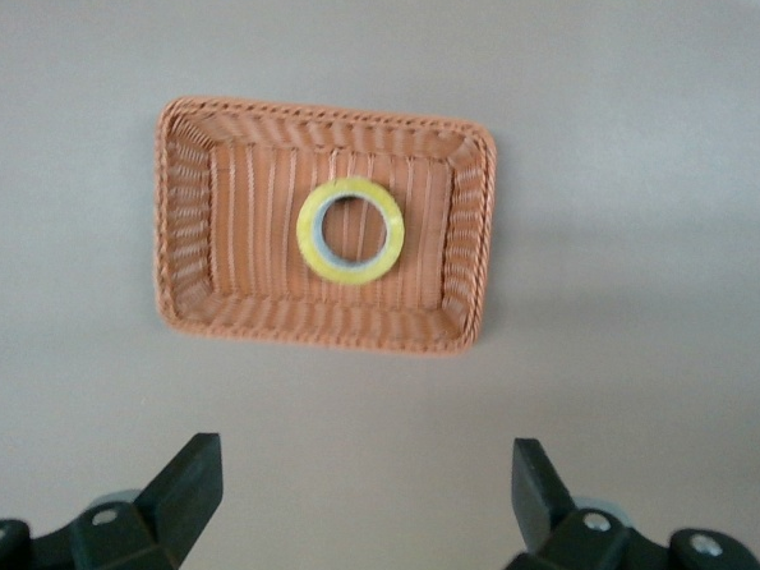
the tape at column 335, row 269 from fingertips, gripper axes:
61 mm to the left; 38 mm up; 382 mm forward.
